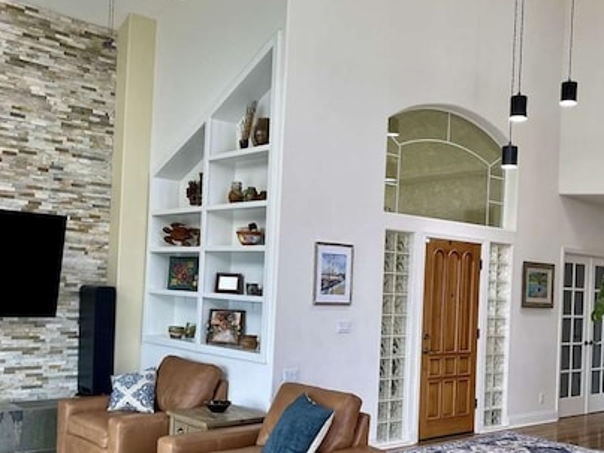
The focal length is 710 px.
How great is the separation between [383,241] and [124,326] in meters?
2.67

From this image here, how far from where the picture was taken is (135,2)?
280 inches

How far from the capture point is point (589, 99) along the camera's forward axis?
829 cm

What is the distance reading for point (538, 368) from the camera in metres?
8.13

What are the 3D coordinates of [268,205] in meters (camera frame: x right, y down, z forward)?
(-0.27, -0.17, 5.77)

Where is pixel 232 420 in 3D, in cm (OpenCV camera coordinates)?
(-48, 135, 487)

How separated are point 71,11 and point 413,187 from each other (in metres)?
3.70

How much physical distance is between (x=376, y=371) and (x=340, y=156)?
6.41ft

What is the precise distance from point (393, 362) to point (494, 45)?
3570 mm

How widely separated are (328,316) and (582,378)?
4.65 metres

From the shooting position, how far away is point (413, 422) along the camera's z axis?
22.0 feet

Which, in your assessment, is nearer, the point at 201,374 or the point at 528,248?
the point at 201,374

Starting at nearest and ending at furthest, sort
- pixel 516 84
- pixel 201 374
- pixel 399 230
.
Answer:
pixel 201 374, pixel 399 230, pixel 516 84

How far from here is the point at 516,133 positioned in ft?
25.7

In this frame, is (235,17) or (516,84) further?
(516,84)

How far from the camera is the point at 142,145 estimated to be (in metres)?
7.26

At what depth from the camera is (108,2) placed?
23.0ft

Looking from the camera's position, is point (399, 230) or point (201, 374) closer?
point (201, 374)

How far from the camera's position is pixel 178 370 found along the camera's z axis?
18.8ft

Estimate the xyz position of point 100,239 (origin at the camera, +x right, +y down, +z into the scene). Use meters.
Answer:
(-2.00, 0.14, 7.17)

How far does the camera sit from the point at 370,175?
6373mm

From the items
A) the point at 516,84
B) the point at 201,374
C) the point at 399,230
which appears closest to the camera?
the point at 201,374

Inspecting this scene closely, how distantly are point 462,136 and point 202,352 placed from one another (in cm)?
351
